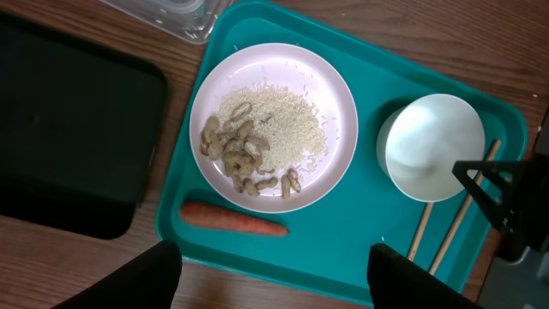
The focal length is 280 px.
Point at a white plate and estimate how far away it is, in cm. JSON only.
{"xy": [280, 64], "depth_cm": 30.8}
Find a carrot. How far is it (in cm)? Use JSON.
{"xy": [202, 215], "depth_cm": 30.6}
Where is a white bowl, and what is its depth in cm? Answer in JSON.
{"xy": [431, 132], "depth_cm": 34.5}
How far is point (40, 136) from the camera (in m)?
0.30
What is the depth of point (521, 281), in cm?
35.6
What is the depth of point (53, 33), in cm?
28.3
